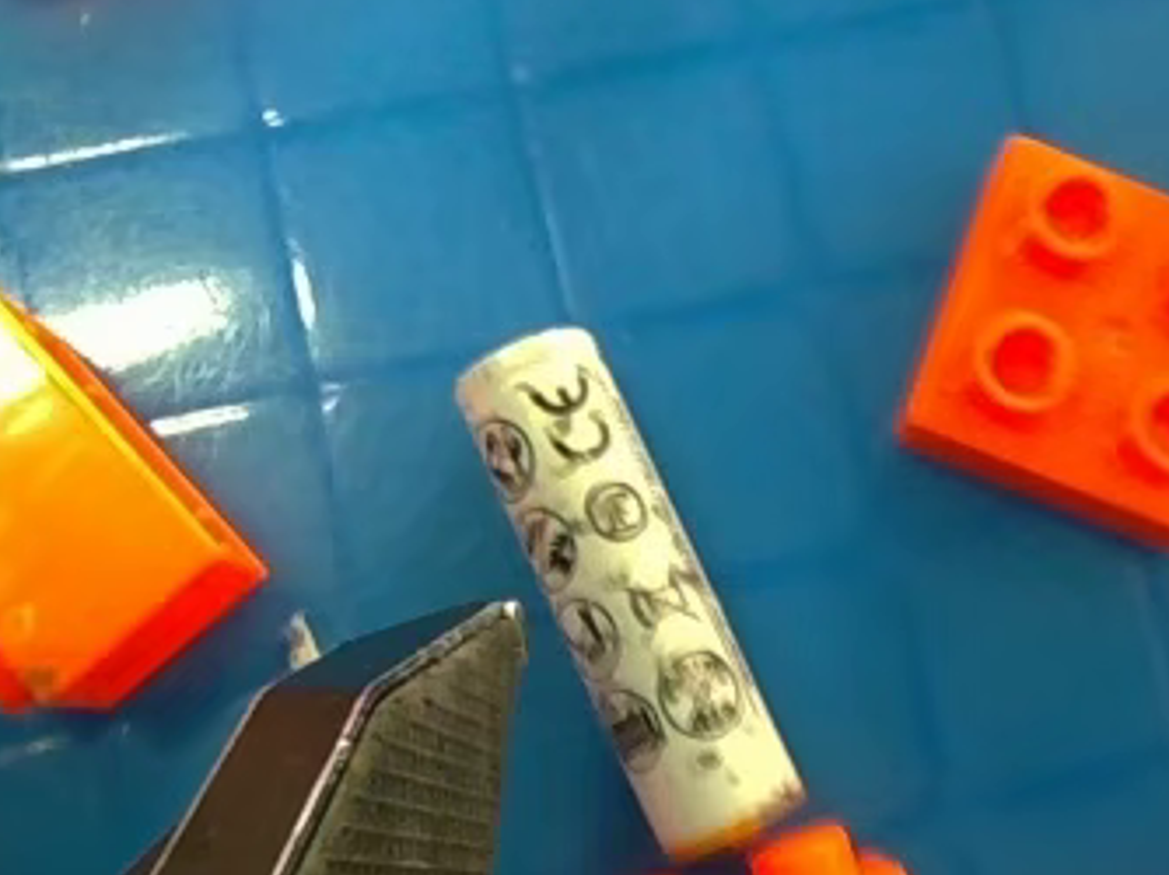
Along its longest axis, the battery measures five centimetres.
